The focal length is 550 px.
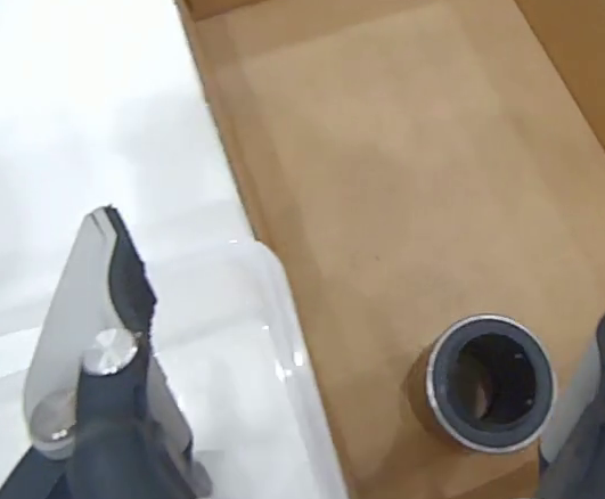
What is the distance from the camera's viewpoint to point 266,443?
274 millimetres

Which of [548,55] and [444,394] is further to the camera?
[548,55]

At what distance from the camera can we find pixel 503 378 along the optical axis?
236mm

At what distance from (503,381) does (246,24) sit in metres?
0.26

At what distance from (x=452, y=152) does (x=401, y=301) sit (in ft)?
0.30

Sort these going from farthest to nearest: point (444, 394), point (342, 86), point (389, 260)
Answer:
point (342, 86) > point (389, 260) > point (444, 394)

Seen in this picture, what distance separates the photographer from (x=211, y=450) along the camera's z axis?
0.28 metres

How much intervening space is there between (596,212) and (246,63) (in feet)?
0.73

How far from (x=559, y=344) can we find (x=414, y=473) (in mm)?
96

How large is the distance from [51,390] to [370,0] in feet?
1.01

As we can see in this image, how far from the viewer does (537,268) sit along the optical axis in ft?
0.92

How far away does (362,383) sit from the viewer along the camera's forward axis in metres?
0.28

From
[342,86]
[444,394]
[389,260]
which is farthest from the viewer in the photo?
[342,86]

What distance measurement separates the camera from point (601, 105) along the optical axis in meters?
0.28

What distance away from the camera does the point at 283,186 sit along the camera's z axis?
307 millimetres

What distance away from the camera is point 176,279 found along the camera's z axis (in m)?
0.21

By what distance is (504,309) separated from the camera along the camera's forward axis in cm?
27.7

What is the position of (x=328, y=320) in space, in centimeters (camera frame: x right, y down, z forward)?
(1.2, 3.5, 28.6)

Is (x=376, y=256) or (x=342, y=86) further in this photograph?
(x=342, y=86)

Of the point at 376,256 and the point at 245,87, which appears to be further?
the point at 245,87

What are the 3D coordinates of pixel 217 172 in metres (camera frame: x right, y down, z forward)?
(-0.050, -0.044, 0.317)

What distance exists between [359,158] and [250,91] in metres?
0.08

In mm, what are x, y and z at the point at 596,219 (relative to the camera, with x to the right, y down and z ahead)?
(161, -15, 283)
